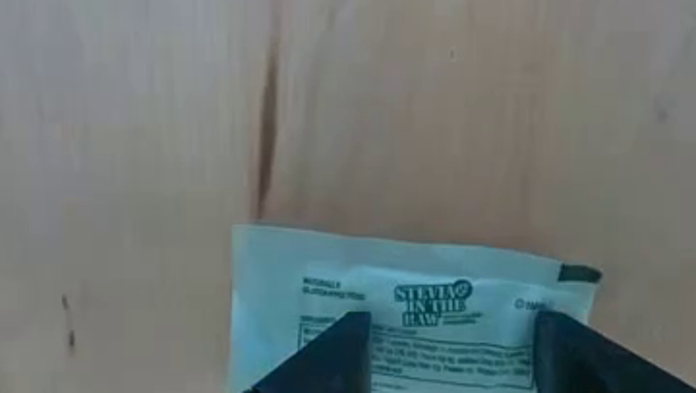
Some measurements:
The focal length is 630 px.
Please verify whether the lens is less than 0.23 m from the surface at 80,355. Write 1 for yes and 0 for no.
1
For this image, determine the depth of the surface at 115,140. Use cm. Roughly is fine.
11 cm.
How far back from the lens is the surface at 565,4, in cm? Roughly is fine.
10 cm.
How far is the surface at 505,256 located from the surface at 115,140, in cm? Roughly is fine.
7 cm.
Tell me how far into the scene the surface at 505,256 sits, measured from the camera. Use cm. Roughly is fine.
10 cm.
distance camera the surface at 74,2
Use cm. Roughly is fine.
10 cm.
